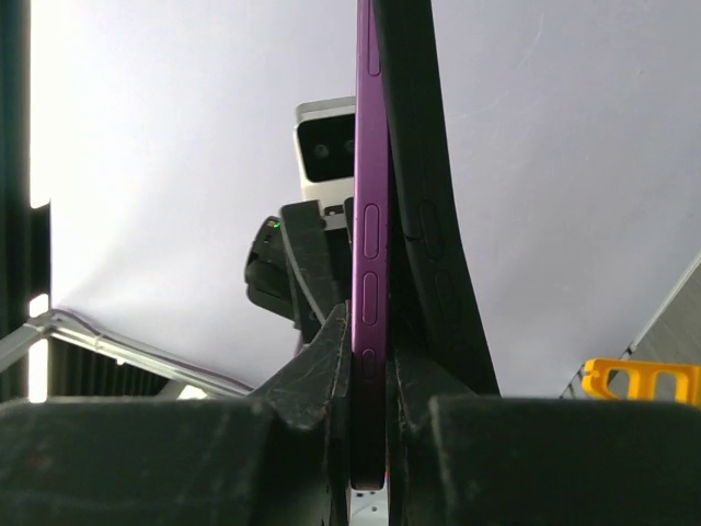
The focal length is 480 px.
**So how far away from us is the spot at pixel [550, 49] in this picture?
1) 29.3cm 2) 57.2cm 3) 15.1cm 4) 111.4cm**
2) 57.2cm

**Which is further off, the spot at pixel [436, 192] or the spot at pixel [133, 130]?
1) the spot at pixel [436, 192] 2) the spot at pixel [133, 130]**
2) the spot at pixel [133, 130]

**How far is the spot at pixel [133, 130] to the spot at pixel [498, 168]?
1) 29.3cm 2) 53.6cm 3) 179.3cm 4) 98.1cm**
2) 53.6cm

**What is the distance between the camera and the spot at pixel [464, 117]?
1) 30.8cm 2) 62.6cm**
2) 62.6cm

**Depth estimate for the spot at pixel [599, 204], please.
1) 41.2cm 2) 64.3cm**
2) 64.3cm

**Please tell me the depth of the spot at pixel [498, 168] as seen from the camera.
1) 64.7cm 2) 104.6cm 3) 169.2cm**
1) 64.7cm

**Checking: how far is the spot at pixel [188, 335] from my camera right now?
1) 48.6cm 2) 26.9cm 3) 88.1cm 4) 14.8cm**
3) 88.1cm

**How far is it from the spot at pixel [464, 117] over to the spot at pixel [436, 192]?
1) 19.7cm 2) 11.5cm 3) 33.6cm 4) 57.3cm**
4) 57.3cm

